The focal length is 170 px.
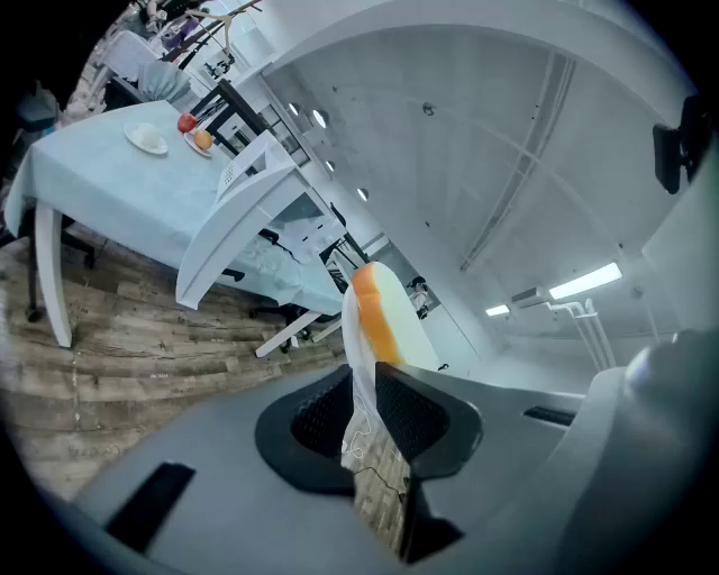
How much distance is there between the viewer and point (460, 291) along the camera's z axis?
16.098 feet

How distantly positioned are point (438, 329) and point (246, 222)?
19.057 ft

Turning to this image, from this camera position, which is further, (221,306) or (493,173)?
(493,173)

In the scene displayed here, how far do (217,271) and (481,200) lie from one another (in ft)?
12.33

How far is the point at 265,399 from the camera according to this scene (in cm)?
6.1

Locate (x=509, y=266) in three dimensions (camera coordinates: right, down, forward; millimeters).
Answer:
(3169, -364, 2964)

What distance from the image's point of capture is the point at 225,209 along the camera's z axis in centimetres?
13.2

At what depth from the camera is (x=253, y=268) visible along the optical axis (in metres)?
0.42

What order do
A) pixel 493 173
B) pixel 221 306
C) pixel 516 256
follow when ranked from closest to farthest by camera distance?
pixel 221 306
pixel 493 173
pixel 516 256

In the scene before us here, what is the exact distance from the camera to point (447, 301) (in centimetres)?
502.0

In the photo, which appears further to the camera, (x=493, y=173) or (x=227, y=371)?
(x=493, y=173)

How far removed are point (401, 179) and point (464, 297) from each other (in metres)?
3.97

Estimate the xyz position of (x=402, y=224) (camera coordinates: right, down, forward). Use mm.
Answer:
(1373, -2013, 5452)

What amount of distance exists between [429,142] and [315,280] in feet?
11.77

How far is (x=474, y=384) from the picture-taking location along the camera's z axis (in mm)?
66

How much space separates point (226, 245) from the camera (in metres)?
0.16

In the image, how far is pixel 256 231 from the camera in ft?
0.55

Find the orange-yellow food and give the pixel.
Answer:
(380, 312)

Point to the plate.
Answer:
(357, 336)
